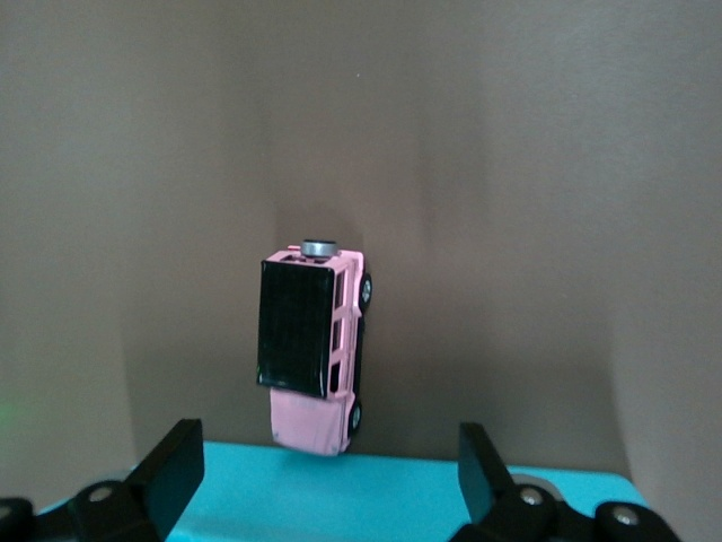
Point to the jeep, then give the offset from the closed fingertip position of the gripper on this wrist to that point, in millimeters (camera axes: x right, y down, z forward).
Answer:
[315, 344], offset (-13, -24, 52)

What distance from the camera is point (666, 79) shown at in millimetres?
204

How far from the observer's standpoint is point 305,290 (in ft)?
0.71

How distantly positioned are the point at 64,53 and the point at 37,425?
27.9cm

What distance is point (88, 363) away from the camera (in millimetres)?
320

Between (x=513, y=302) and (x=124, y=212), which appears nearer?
(x=513, y=302)

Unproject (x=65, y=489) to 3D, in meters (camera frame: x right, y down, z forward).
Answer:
(-0.233, 0.169, 0.338)

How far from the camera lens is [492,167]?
229 millimetres

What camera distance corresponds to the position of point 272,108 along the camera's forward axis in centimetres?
26.1

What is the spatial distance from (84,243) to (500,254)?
285 mm

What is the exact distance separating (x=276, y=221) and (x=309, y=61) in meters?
0.10

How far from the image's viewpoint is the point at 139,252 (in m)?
0.30

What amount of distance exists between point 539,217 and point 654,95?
76mm

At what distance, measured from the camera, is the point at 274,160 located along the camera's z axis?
264 millimetres

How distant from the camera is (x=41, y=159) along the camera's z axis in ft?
1.03

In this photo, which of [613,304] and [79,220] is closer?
[613,304]

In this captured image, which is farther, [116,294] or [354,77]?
[116,294]

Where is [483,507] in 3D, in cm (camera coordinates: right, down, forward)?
(3.2, 6.4, 11.7)
